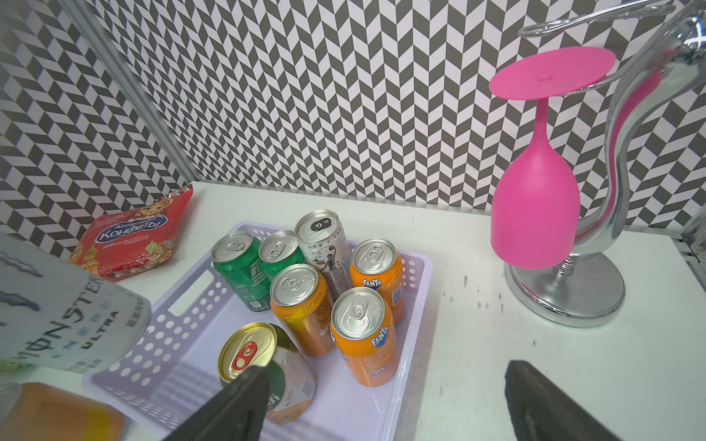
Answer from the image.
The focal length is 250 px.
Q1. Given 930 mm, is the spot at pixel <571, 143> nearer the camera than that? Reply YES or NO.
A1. YES

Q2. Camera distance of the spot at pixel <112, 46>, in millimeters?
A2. 550 mm

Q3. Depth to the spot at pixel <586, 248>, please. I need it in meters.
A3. 0.31 m

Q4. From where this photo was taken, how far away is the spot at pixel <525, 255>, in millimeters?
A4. 254 mm

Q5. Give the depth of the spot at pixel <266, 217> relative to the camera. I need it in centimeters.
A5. 56 cm

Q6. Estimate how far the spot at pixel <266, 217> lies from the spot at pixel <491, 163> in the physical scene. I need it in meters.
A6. 0.48 m

